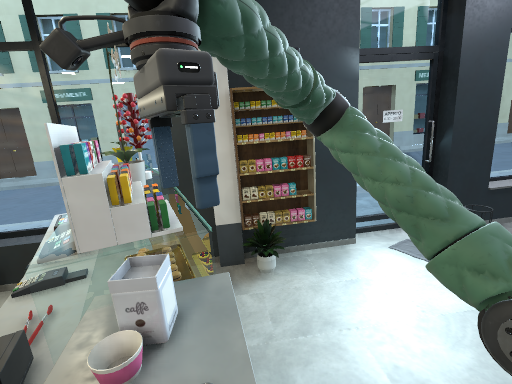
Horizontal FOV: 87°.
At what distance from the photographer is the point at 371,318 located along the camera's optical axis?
82.00 inches

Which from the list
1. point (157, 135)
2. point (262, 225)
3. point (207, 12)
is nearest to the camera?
point (207, 12)

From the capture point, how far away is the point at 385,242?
3.30 metres

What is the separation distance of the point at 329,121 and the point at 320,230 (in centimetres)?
275.7

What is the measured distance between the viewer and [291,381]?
1.63 meters

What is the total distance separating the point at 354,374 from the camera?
1.64 metres

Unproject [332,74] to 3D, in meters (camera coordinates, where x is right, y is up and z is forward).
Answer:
(0.806, 1.238, 2.823)

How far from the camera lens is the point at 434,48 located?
10.368 ft

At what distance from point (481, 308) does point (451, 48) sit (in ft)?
12.31

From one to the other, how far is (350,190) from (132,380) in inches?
119.51

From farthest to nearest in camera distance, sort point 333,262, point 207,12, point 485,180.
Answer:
point 485,180 > point 333,262 > point 207,12

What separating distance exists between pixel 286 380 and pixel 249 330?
0.49 metres

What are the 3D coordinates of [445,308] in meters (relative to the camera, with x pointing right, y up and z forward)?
(1.506, -0.926, 2.130)

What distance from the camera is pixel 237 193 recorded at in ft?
9.32

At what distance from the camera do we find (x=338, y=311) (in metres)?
2.19

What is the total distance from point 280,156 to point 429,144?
2.03m

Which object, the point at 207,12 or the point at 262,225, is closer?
the point at 207,12

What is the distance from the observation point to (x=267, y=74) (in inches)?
15.83

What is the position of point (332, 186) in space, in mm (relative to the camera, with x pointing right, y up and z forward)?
(891, 64, 3119)

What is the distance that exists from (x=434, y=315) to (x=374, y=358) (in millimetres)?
702

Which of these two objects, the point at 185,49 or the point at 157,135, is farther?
the point at 157,135

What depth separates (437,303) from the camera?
86.28 inches

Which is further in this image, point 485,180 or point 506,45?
point 485,180
